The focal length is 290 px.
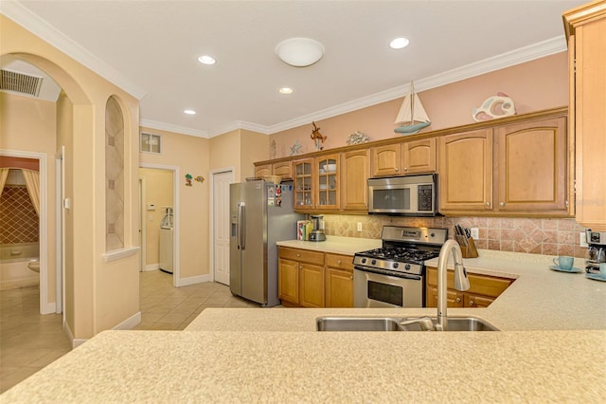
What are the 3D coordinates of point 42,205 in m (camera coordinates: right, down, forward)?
(-3.31, 0.04, 3.70)

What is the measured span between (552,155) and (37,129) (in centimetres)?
553

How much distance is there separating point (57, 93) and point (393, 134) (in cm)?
410

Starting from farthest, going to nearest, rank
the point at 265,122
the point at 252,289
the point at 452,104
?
the point at 265,122
the point at 252,289
the point at 452,104

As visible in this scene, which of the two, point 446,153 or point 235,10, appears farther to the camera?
point 446,153

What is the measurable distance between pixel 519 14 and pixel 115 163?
3.80 meters

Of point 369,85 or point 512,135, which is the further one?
point 369,85

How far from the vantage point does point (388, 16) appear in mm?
2113

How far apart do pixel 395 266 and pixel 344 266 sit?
664mm

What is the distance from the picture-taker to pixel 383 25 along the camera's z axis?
7.26 feet

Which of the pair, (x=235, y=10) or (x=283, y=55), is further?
(x=283, y=55)

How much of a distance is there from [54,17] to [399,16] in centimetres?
250

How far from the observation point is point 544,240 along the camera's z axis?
251cm

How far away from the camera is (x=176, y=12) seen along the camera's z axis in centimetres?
207

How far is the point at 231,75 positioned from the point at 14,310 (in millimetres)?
4164

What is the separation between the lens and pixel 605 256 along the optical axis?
205cm

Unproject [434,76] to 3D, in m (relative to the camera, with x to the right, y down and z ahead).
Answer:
(1.37, -1.31, 3.05)

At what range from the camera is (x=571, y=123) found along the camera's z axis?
42.5 inches

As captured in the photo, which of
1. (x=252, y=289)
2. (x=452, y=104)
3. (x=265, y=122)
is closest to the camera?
(x=452, y=104)

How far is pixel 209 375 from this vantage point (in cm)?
63

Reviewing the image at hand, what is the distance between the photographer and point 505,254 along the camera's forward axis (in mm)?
2664

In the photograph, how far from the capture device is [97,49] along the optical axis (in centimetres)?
255

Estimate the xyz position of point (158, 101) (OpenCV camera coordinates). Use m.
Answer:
(-1.88, -1.31, 3.79)
